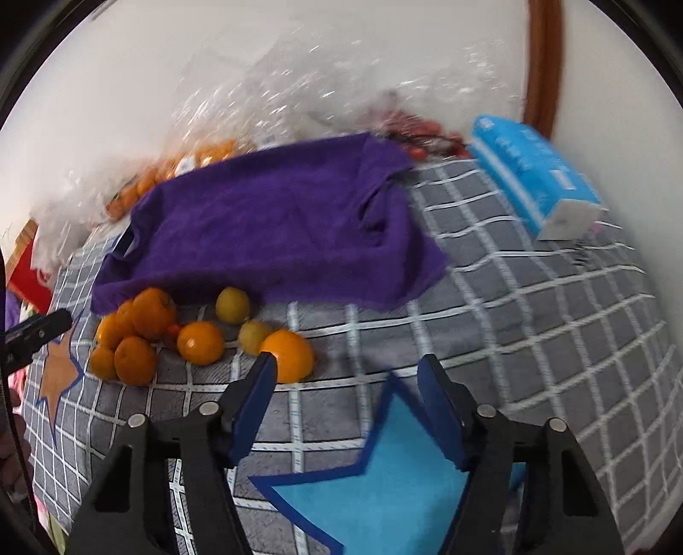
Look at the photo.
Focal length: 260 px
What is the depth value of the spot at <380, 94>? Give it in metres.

0.280 metres.

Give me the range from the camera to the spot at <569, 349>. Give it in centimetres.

It's roughly 13.3 centimetres from the lens.

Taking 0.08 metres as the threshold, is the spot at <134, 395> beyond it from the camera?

Yes.

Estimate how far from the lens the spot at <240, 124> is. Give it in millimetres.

Roughly 328 millimetres.

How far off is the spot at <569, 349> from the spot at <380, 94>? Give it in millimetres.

The distance is about 356 millimetres.

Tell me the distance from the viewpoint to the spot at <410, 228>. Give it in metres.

0.186 metres.

